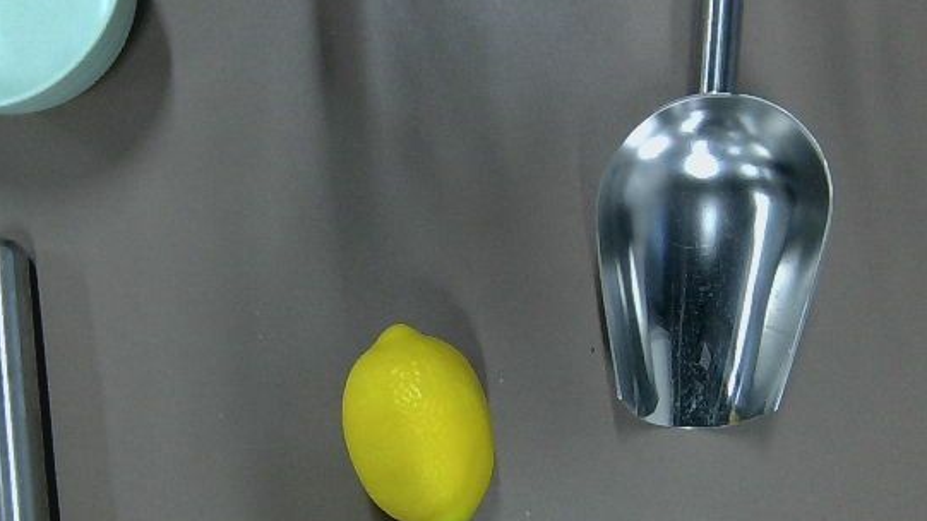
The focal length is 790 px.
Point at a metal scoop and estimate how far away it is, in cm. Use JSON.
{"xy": [713, 194], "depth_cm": 34.2}
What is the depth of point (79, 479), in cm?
40.1
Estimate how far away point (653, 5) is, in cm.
38.4
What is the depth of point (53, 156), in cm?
41.5
